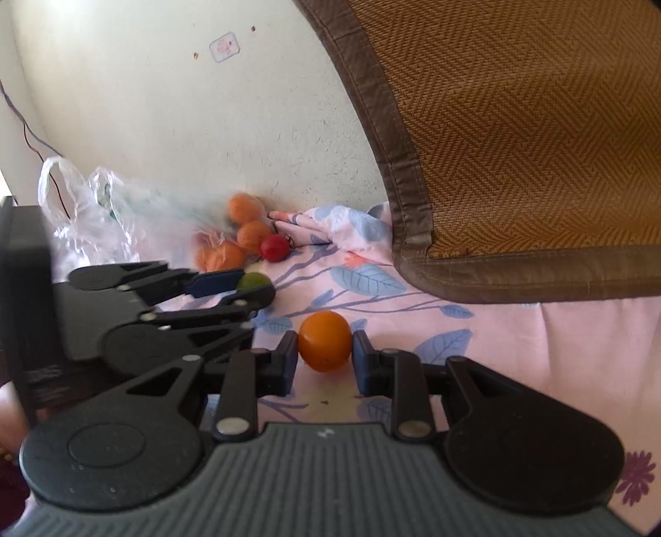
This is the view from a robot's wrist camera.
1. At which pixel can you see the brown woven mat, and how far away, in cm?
(516, 144), 17.7 centimeters
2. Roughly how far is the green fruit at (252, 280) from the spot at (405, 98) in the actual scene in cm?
approximately 18.0 centimeters
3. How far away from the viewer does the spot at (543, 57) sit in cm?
approximately 12.8 centimeters
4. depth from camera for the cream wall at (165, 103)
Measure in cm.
approximately 29.2 centimeters
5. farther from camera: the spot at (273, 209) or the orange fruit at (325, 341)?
the spot at (273, 209)
